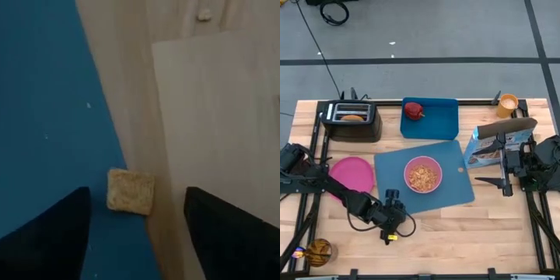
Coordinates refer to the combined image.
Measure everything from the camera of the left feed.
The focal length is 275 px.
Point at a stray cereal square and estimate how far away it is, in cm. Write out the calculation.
Pixel: (129, 190)
Edges: (107, 188), (153, 195)
Size in pixels = sqrt((153 - 107)^2 + (195 - 188)^2) = 47 px
Physical size: about 1.8 cm
Depth = focal length * physical size / size in pixels = 275 * 1.8 / 47 = 10.5 cm
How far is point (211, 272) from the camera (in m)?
0.09
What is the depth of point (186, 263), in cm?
10.2
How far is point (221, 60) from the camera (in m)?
0.11
